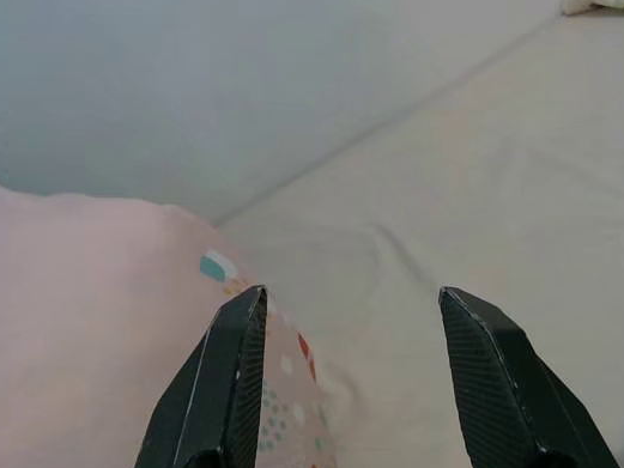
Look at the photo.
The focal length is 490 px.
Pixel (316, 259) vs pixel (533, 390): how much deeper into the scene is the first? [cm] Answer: 76.9
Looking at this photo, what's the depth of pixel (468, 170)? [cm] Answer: 80.8
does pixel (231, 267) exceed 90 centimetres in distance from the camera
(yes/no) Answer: no
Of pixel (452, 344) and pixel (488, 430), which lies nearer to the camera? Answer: pixel (488, 430)
